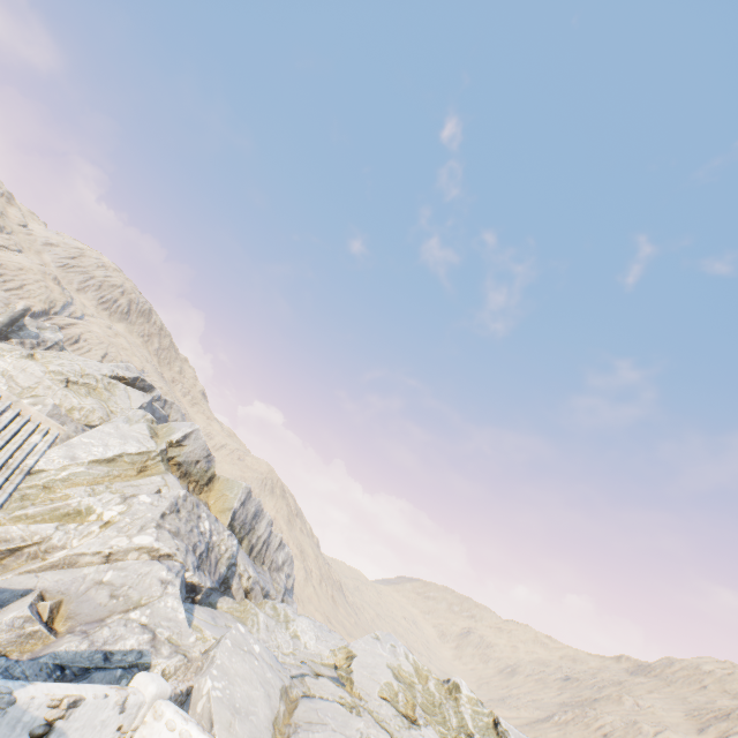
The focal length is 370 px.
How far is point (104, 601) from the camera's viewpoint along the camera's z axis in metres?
13.0

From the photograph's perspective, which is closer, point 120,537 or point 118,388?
point 120,537

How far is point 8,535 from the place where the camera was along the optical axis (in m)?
15.2

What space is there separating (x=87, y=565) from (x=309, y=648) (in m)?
10.5

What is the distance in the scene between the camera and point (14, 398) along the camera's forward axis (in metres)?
6.76

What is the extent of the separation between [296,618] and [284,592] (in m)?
12.8

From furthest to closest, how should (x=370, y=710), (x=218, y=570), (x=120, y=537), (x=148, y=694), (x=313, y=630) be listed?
(x=218, y=570)
(x=313, y=630)
(x=120, y=537)
(x=370, y=710)
(x=148, y=694)

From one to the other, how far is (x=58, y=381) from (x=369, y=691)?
32132 mm

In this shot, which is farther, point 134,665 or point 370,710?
point 370,710

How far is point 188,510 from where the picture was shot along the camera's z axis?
20422mm

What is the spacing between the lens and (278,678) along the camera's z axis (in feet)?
38.8

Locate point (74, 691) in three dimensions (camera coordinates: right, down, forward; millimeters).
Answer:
(-5411, 5920, 6777)

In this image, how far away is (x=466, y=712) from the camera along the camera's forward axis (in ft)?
48.6

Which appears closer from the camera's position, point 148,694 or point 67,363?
point 148,694

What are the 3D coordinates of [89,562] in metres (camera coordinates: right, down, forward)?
(-11.30, 7.81, 14.91)

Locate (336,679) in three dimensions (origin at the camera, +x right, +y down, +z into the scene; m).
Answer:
(-1.39, 13.14, 15.60)

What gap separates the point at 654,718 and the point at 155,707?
9272 cm

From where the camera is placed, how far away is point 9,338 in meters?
31.6

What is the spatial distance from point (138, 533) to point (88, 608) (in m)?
3.81

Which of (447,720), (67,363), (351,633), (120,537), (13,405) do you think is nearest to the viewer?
(13,405)

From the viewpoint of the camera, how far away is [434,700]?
15492 millimetres

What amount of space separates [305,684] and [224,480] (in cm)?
1905

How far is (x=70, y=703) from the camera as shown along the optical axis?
21.8ft
